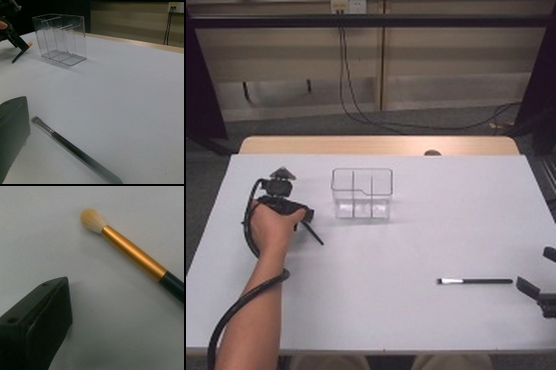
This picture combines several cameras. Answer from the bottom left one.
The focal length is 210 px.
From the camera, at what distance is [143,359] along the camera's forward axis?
98 millimetres

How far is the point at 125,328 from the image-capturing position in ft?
0.330

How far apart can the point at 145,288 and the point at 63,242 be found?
47mm

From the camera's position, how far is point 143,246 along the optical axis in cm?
10.4

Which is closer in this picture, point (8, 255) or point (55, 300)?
point (55, 300)

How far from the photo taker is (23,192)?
117mm

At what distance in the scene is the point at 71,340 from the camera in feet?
0.341

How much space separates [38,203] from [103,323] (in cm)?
6.9

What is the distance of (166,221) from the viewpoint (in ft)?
0.342

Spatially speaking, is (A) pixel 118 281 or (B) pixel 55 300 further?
(A) pixel 118 281

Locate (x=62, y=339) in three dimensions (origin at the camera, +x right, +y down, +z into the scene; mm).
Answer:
(-11, 24, 88)

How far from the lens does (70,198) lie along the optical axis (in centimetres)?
11.3

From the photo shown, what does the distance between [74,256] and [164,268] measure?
0.045 meters

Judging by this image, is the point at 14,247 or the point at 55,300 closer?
the point at 55,300

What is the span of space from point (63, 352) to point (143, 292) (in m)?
0.047

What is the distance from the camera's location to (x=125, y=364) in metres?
0.099

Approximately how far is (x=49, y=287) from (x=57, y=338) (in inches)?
0.75

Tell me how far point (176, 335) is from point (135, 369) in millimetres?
25

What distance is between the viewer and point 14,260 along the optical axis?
0.113m

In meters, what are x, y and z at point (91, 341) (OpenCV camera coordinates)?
(0.000, 0.030, 0.102)

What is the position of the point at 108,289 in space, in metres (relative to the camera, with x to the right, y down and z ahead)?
(0.008, 0.005, 0.104)
